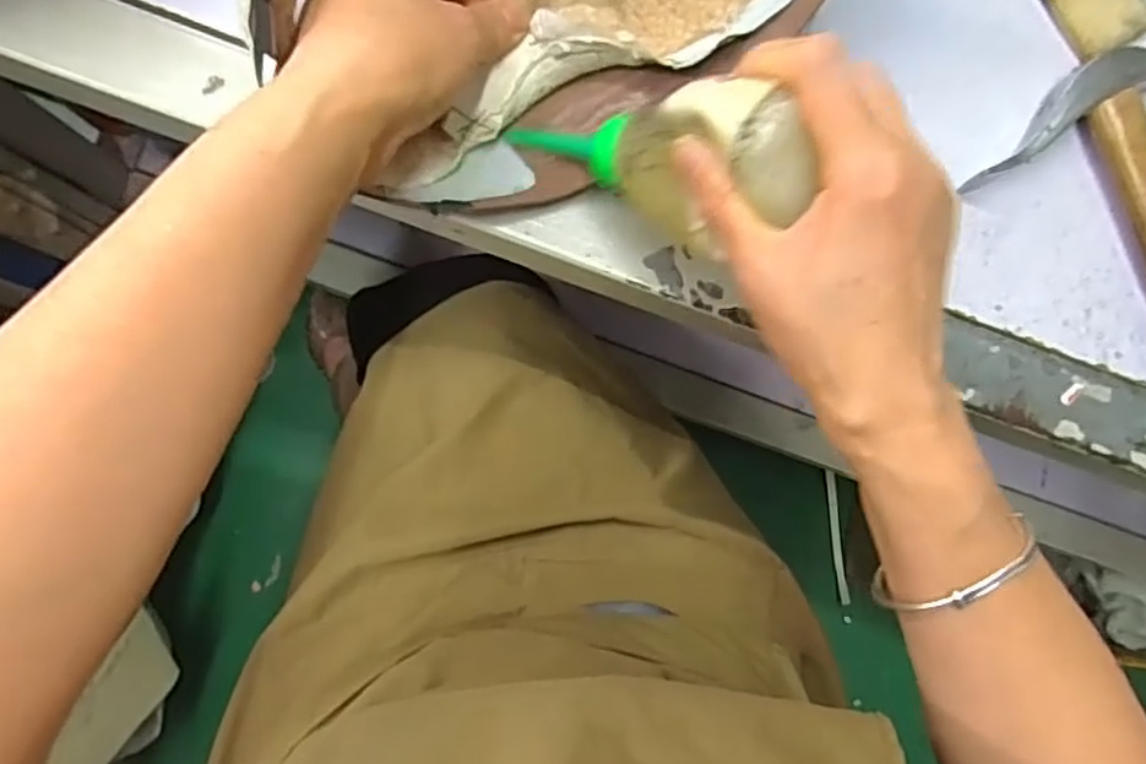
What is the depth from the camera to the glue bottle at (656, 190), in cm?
29.8
